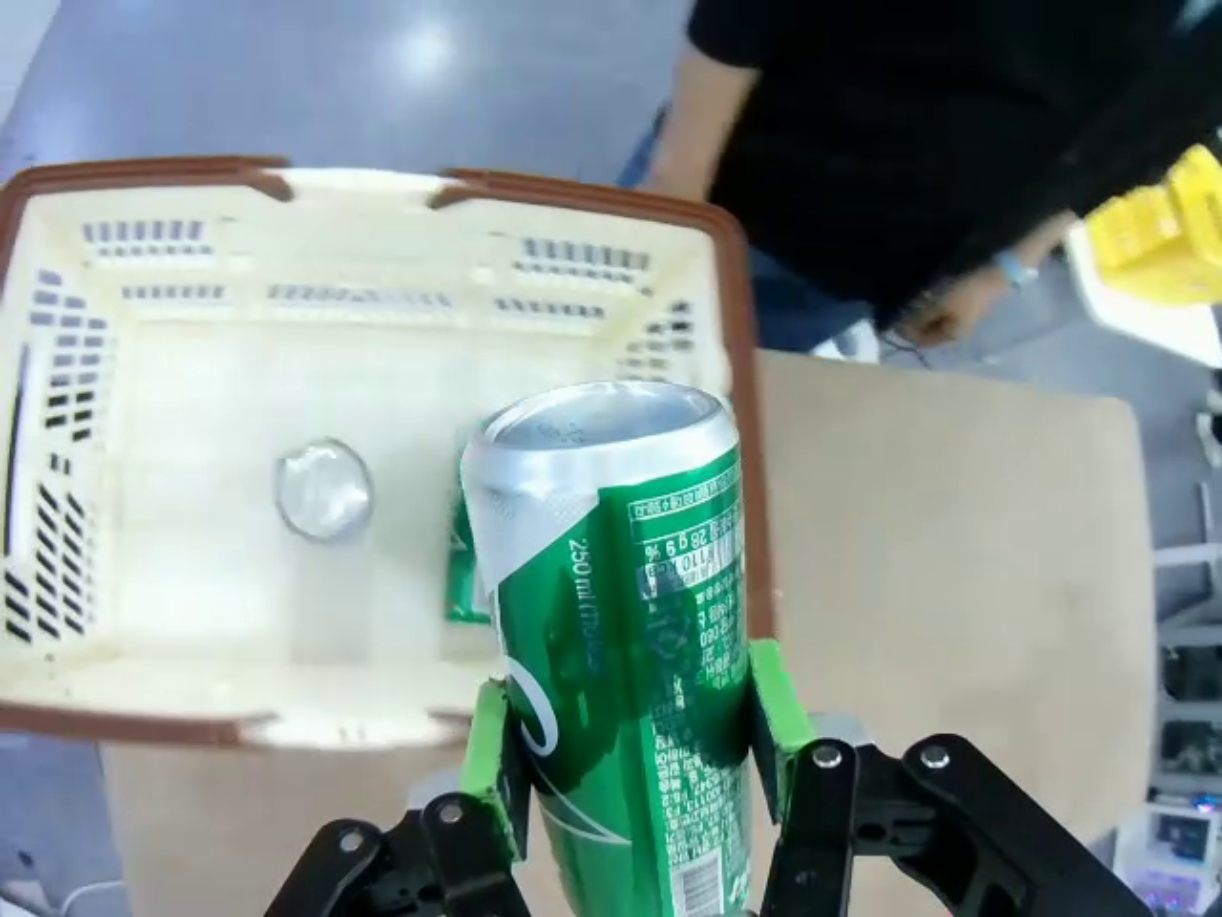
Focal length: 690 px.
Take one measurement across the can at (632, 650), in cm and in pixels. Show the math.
Actual span ≈ 4.3 cm
Edge pixels: (507, 658), (745, 644)
Span in pixels = √((745 − 507)² + (658 − 644)²) = 238 px
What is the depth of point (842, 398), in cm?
61.3
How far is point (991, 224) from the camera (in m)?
0.526
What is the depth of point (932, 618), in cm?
62.2
